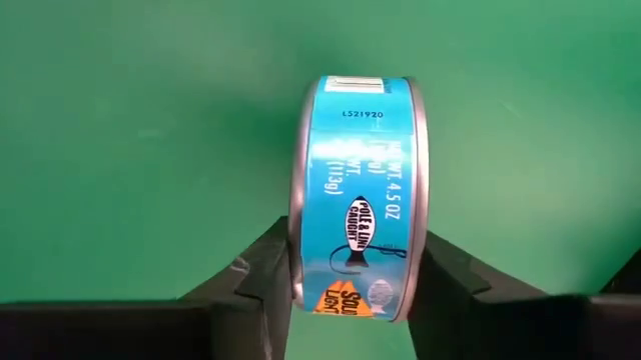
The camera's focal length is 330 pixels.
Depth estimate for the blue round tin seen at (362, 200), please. 8.1 cm.
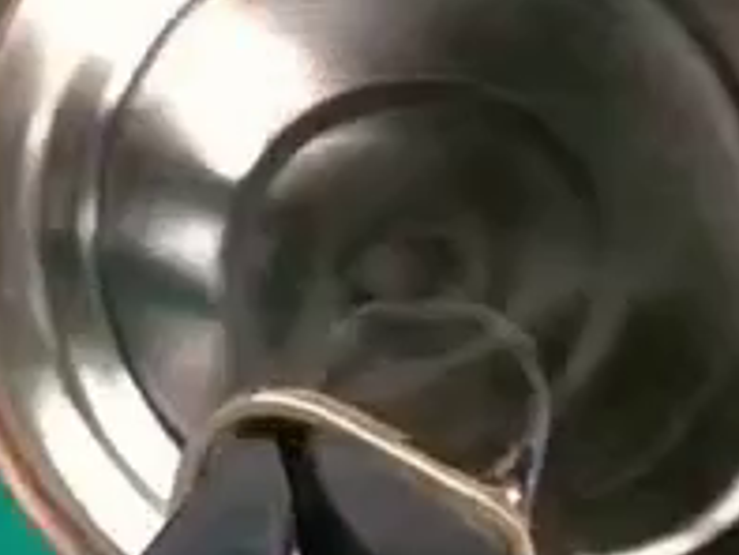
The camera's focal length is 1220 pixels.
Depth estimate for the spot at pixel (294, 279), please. 13.3 cm.
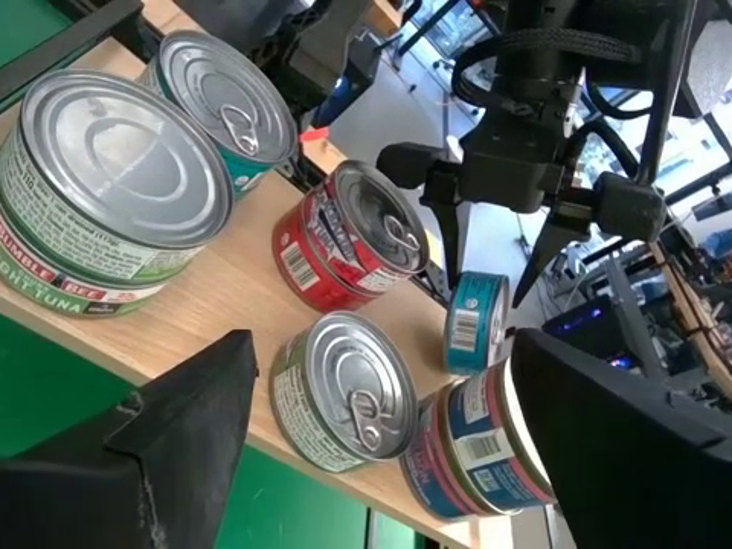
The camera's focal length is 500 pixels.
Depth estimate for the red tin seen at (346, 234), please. 29.4 cm.
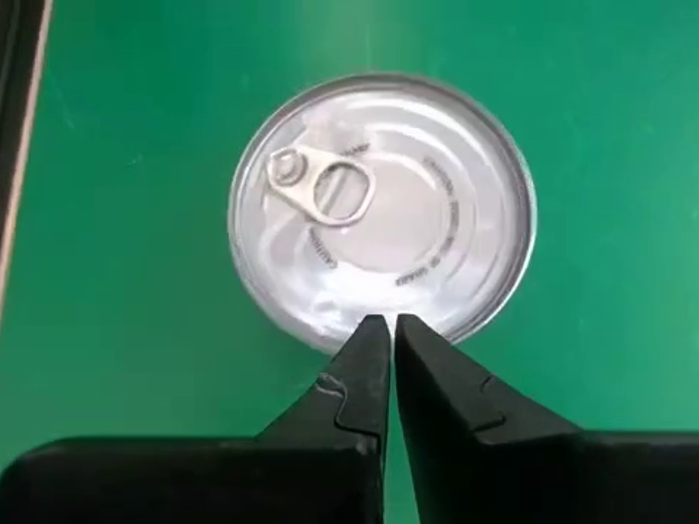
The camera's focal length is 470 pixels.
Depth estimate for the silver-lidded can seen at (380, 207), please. 14.1 cm.
